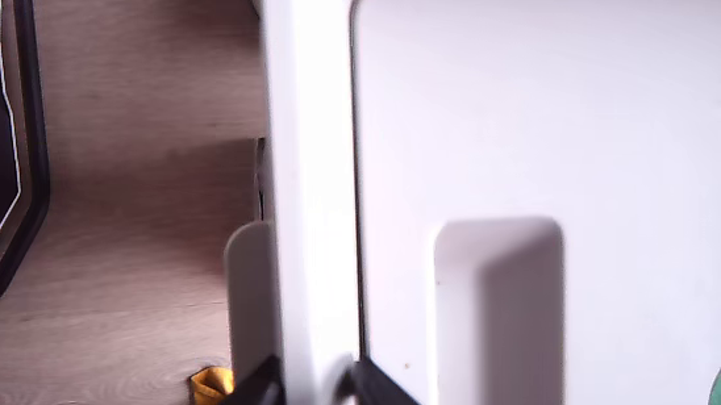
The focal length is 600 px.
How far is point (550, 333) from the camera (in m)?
0.142
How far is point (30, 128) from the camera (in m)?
0.694
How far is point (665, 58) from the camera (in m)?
0.137
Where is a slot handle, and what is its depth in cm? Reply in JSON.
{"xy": [497, 326], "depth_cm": 14.1}
